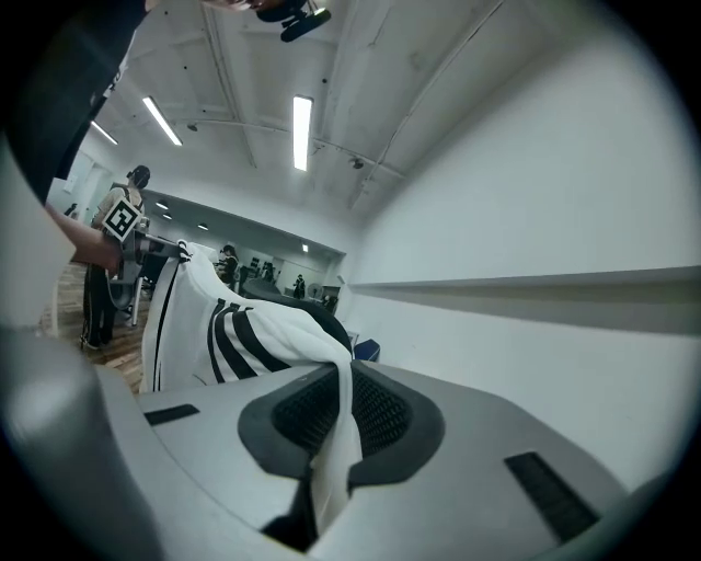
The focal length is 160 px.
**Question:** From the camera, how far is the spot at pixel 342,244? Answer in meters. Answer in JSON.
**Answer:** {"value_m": 3.65}

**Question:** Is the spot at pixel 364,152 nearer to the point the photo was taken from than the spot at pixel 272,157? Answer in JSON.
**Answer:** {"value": true}

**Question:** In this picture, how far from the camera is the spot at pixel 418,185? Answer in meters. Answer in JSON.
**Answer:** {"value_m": 1.62}

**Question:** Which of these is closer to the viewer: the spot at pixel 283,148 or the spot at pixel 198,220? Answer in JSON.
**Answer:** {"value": "spot at pixel 283,148"}

